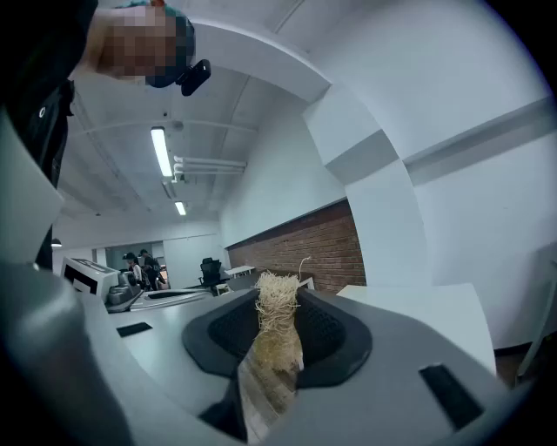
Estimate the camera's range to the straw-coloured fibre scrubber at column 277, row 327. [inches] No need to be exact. 4 inches
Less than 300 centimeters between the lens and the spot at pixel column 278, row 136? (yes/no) yes
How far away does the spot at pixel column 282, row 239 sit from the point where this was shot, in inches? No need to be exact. 72 inches
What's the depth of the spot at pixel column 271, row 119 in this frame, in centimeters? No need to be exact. 153 centimeters
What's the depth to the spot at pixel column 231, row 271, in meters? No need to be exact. 2.79 meters
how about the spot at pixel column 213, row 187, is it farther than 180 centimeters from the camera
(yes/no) yes
